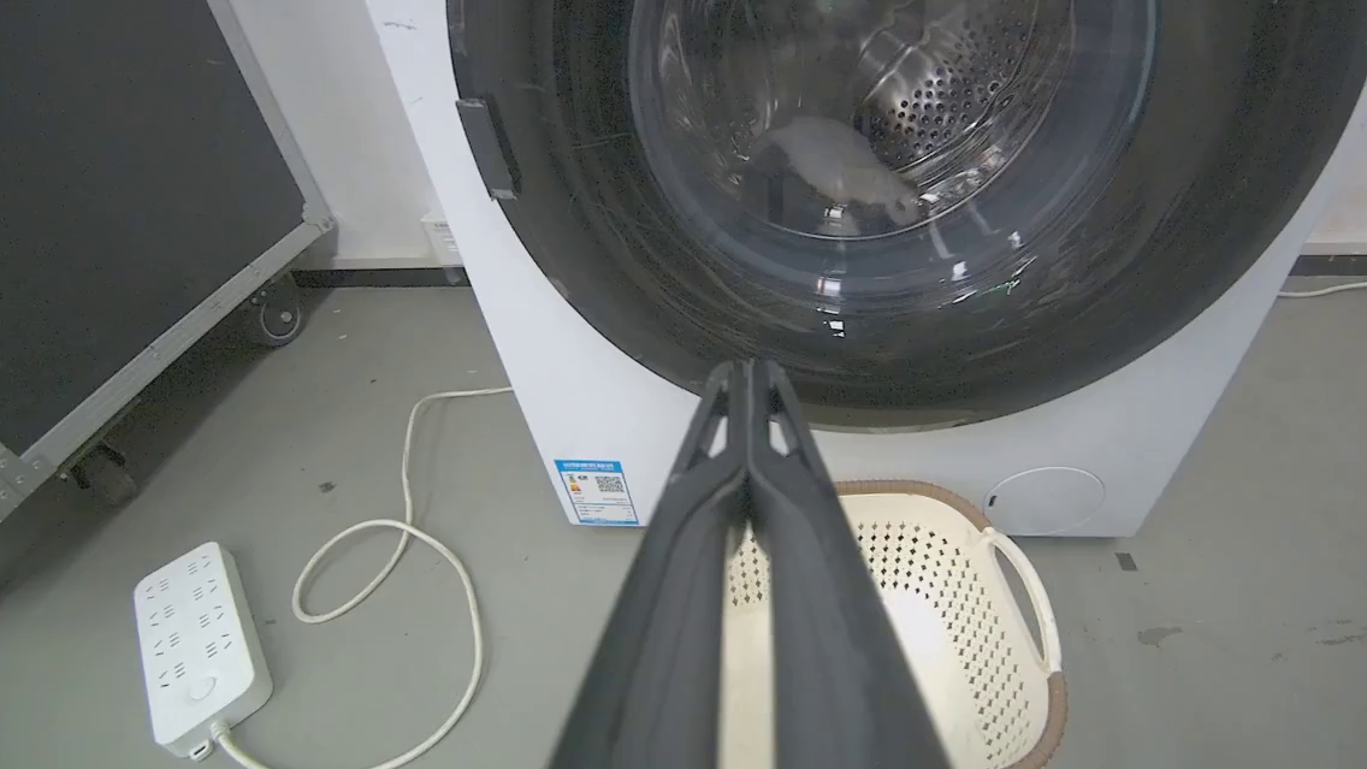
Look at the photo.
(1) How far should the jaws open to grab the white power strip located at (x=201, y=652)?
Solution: The breadth of the white power strip located at (x=201, y=652) is about 4.5in.
